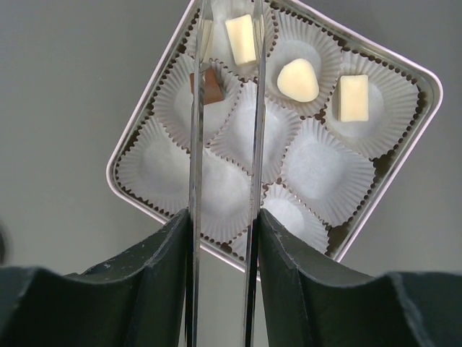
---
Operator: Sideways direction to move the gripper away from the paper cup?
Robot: left
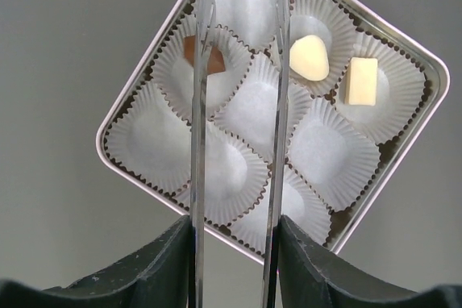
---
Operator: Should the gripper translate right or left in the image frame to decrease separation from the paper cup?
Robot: left
